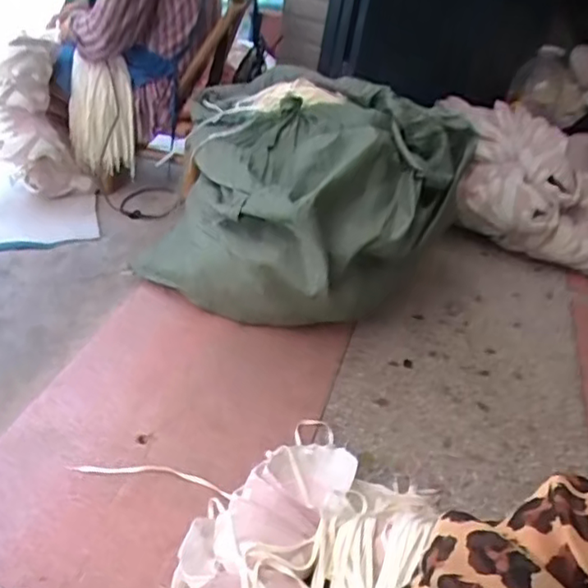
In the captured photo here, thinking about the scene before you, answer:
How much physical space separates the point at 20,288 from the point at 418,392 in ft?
3.069

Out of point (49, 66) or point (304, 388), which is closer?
point (304, 388)

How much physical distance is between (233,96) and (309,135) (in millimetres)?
345

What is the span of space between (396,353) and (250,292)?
39.6 centimetres

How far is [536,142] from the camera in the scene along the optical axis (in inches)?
87.45

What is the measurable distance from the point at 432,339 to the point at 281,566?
81.4 cm

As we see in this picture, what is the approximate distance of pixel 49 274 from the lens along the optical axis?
150.8 cm

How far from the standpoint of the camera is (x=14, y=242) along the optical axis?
1583 mm

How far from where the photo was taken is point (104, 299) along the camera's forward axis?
4.726 ft

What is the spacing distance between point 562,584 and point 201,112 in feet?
4.402

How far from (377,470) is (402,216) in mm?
485

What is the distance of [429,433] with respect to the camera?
1.258 m

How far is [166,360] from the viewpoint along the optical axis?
4.146 feet

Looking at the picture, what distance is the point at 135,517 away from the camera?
98.7 centimetres

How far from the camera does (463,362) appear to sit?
1.475 m

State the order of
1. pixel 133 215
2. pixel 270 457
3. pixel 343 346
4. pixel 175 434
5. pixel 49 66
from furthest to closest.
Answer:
pixel 133 215, pixel 49 66, pixel 343 346, pixel 175 434, pixel 270 457

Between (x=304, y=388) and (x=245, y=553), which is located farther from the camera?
(x=304, y=388)

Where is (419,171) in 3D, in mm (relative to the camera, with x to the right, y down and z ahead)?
(263, -258, 1303)

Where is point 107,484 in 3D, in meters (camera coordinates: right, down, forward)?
(-0.308, 0.316, 1.026)

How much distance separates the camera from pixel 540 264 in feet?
6.284

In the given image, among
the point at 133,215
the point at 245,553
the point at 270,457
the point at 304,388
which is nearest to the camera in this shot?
the point at 245,553

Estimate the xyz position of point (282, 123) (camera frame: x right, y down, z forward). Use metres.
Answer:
(-0.025, -0.362, 1.317)

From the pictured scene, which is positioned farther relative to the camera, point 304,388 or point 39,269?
point 39,269
